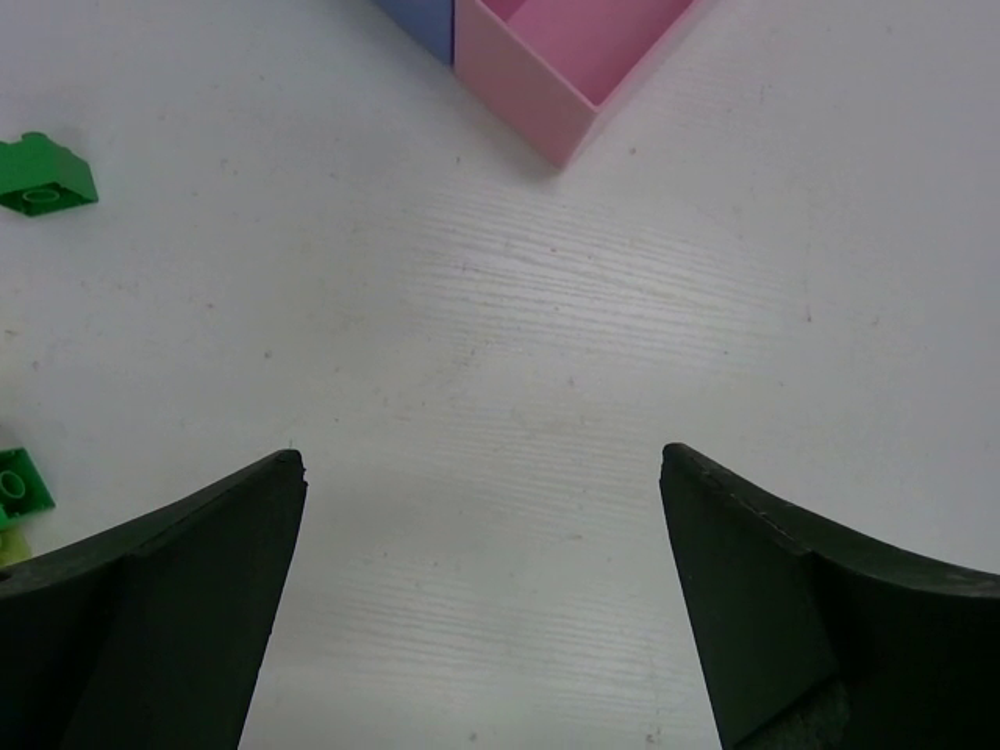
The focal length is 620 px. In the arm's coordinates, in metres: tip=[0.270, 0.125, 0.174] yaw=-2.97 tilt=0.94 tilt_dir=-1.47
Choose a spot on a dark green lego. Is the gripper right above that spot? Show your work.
Dark green lego: pixel (42, 178)
Spot straight below the gripper: (465, 437)
Gap right in the image ~ -0.175 m
Gap up in the image ~ 0.111 m
Image right, in the arm's axes = (cos(yaw), sin(yaw)) = (cos(-2.97), sin(-2.97)) = (-0.985, -0.171)
Image up, in the arm's axes = (-sin(yaw), cos(yaw)) = (0.171, -0.985)
Move = gap right * image right + gap up * image up = -0.175 * (-0.985, -0.171) + 0.111 * (0.171, -0.985) = (0.191, -0.079) m
Target = tip + move = (0.270, 0.125) + (0.191, -0.079) = (0.461, 0.046) m
Length of the move = sqrt(0.191**2 + (-0.079)**2) = 0.207 m
Lined up (within 0.02 m)? 0.207 >= 0.02, so no
